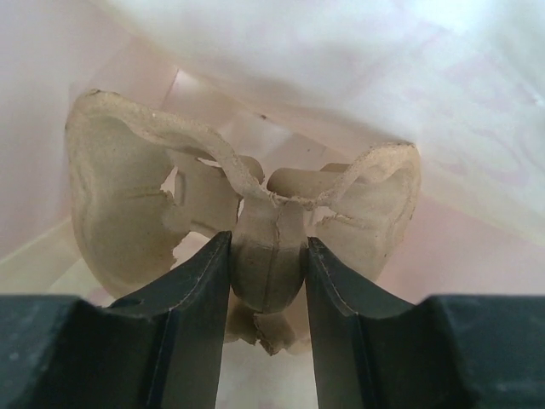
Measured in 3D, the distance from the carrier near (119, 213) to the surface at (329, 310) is 12.4 cm.
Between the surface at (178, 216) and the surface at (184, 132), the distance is 7.3 cm.
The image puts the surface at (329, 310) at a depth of 8.4 cm.
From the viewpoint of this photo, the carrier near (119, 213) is 16.5 cm away.
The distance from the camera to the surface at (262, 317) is 13.9 cm.
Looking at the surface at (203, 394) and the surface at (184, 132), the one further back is the surface at (184, 132).
